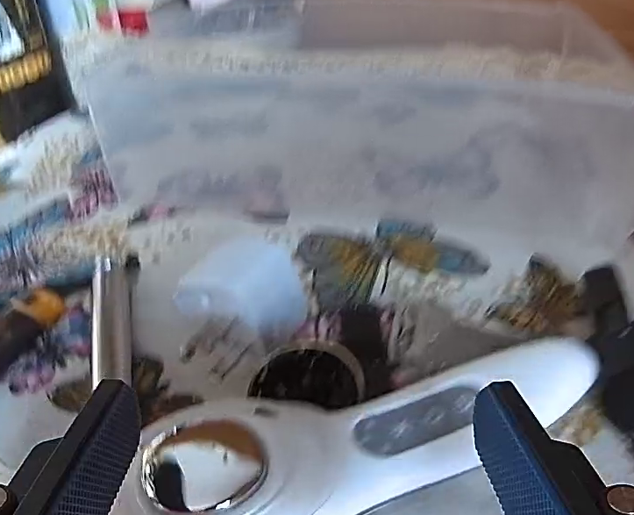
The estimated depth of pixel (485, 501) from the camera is 5.3 inches.
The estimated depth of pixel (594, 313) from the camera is 6.6 inches.
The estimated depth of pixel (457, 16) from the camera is 12.7 inches.
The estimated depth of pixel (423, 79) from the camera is 7.7 inches.
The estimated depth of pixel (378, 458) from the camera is 5.1 inches.
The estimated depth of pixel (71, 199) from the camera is 11.0 inches.
